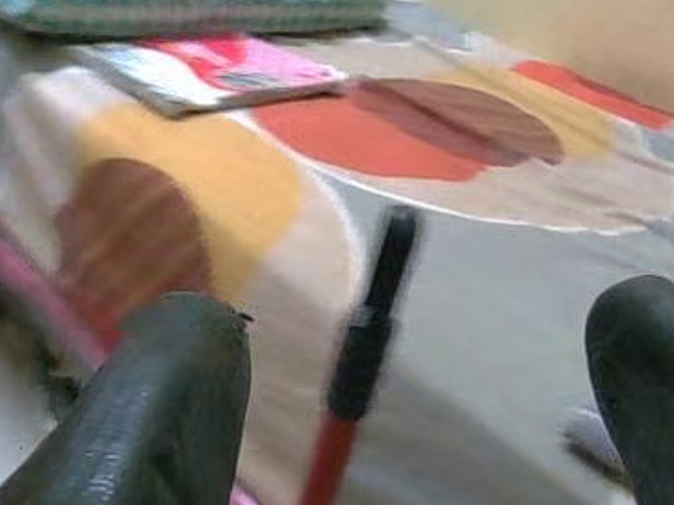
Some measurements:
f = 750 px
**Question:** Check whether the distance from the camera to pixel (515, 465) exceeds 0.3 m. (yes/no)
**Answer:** yes

